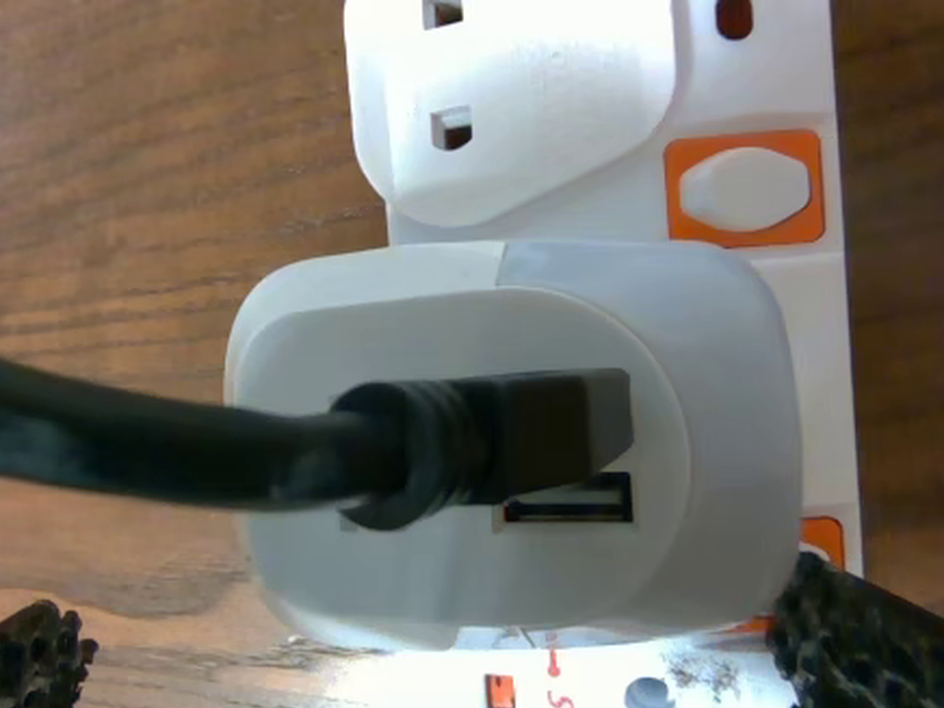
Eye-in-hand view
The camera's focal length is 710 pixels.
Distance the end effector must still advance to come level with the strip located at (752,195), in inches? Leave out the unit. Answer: 1.0
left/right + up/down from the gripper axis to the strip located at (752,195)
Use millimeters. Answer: 48 to the right; 55 up
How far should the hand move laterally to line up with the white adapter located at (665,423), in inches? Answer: 1.0 to the right
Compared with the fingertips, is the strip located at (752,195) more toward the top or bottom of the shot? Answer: top
